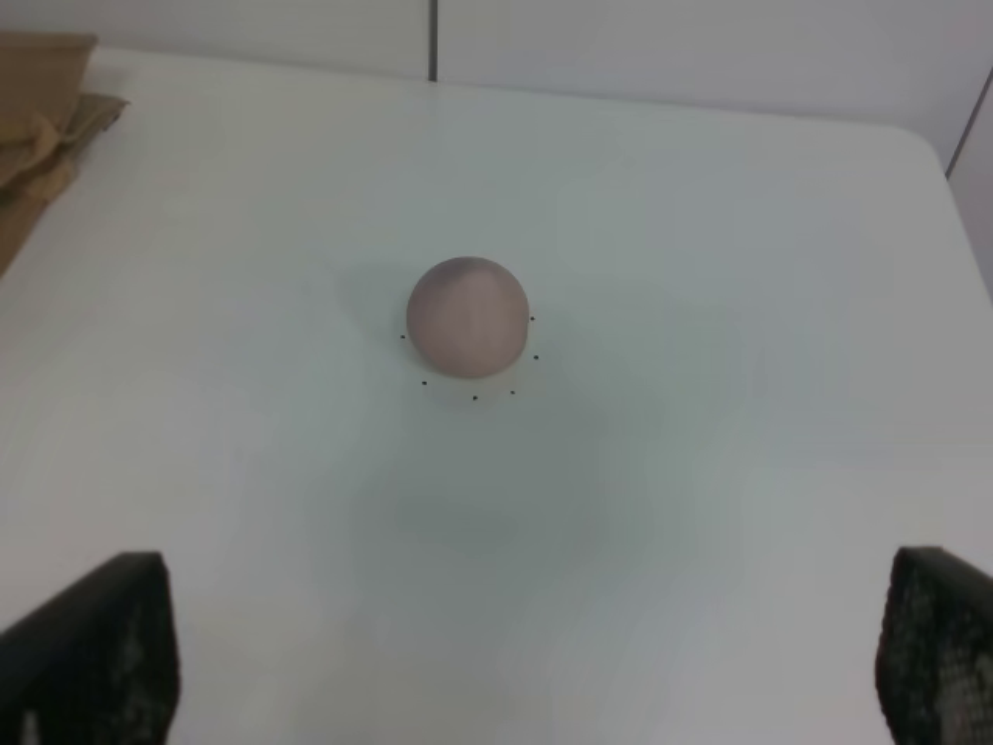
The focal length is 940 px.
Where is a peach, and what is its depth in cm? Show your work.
Location: (469, 318)
Edge pixels: (407, 317), (529, 317)
Size in pixels = 529 - 407 = 122 px
True size ≈ 6.5 cm
Distance from the camera = focal length × true size / size in pixels = 940 × 6.5 / 122 = 50.1 cm
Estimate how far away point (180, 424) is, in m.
0.486
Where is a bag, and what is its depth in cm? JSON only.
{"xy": [41, 109], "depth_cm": 61.6}
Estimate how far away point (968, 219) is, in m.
0.759
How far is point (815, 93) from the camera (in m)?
0.699
